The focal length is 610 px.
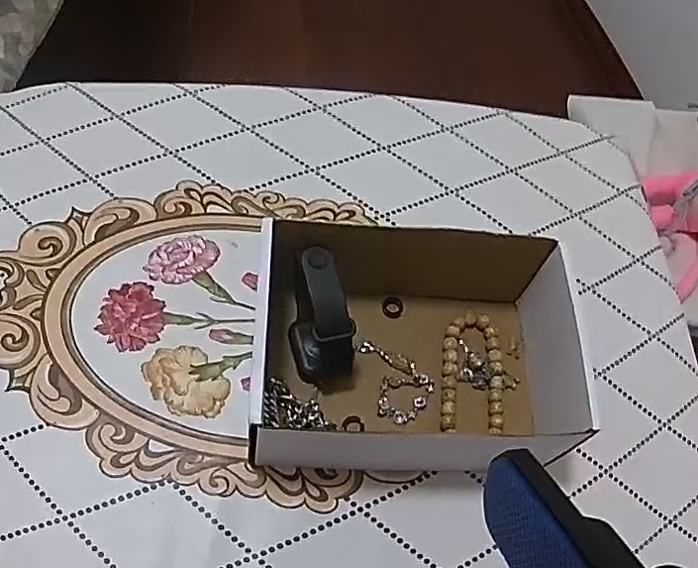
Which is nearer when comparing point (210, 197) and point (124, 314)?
point (124, 314)

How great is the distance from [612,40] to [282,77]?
0.805 m

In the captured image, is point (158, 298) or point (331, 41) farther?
point (331, 41)

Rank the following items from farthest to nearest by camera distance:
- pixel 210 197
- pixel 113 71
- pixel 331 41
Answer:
1. pixel 331 41
2. pixel 113 71
3. pixel 210 197

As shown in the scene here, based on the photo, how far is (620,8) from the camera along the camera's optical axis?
4.042 feet

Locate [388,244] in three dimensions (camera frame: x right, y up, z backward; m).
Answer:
(0.023, 0.023, -0.350)

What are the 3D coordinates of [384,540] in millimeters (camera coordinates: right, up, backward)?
(24, -141, -315)

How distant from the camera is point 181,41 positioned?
3.891 feet

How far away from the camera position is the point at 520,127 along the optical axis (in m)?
0.507

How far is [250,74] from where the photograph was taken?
115.6cm

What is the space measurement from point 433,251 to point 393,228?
0.110 feet

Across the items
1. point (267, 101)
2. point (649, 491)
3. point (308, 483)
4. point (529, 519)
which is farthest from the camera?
point (267, 101)

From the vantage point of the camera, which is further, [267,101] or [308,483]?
[267,101]

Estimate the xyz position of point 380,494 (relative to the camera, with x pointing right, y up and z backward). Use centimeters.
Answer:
(2.1, -11.7, -32.9)

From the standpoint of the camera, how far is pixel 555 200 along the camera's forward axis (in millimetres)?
469

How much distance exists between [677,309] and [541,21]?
1.259 m

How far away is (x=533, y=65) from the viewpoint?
1.329 meters

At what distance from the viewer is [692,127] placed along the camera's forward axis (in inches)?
36.24

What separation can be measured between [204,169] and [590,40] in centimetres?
130.4

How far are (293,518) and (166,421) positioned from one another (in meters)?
0.091

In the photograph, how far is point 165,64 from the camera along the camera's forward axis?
1142 millimetres

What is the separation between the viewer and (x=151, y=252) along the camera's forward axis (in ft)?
1.271
